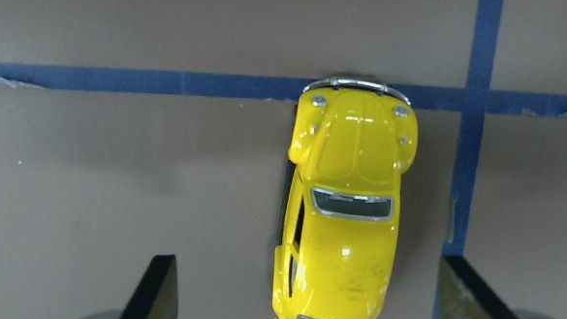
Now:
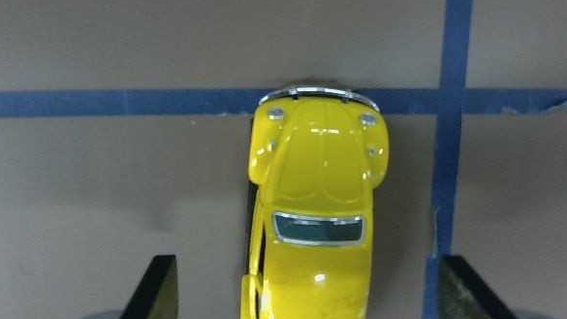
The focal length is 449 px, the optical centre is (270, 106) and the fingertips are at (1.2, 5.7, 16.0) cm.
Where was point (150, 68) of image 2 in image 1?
[207, 54]
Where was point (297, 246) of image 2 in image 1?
[332, 218]
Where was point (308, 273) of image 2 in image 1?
[341, 242]
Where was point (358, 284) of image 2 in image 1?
[384, 255]
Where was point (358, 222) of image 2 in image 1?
[387, 201]
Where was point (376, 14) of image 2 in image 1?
[413, 17]
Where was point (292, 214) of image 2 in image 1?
[329, 191]
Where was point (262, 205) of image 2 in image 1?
[301, 181]
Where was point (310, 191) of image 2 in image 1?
[346, 172]
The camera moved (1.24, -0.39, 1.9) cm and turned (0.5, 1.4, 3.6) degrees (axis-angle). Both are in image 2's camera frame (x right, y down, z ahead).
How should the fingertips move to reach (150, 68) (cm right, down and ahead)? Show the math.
Same point in image 1: (207, 54)
Lens distortion: small
With the camera's turn undone = (207, 54) rotated by (-0.5, -1.4, -3.6) degrees = (193, 62)
Shift in x = 193 − 150 = 43 px
Pixels from centre = 193 − 270 = -77 px
Depth = (focal length × move right − pixels from centre × move ahead) / shift = (449 × 1.24 − (-77) × 1.9) / 43 = (556.76 − (-146.3)) / 43 = 703.06 / 43 = 16.4 cm
Right of the camera = (x − centre x) × depth / focal length = (150 − 270) × 16.4 / 449 = -4.4 cm
Down from the camera = (y − centre y) × depth / focal length = (68 − 106) × 16.4 / 449 = -1.4 cm
From the fingertips = (right, down, depth) − fingertips = (-4.4, -1.4, 16.4) − (1.2, 5.7, 16.0) = (-5.6, -7.1, 0.4) cm
Would closing now pinch that exact spot? no
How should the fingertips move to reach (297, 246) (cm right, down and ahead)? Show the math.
Same point in image 1: (332, 218)
Lens distortion: small
With the camera's turn undone = (332, 218) rotated by (-0.5, -1.4, -3.6) degrees = (328, 218)
Shift in x = 328 − 297 = 31 px
Pixels from centre = 328 − 270 = 58 px
Depth = (focal length × move right − pixels from centre × move ahead) / shift = (449 × 1.24 − 58 × 1.9) / 31 = (556.76 − 110.2) / 31 = 446.56 / 31 = 14.4 cm
Right of the camera = (x − centre x) × depth / focal length = (297 − 270) × 14.4 / 449 = 0.9 cm
Down from the camera = (y − centre y) × depth / focal length = (246 − 106) × 14.4 / 449 = 4.5 cm
From the fingertips = (right, down, depth) − fingertips = (0.9, 4.5, 14.4) − (1.2, 5.7, 16.0) = (-0.3, -1.2, -1.6) cm
Would closing now pinch that exact spot? maybe
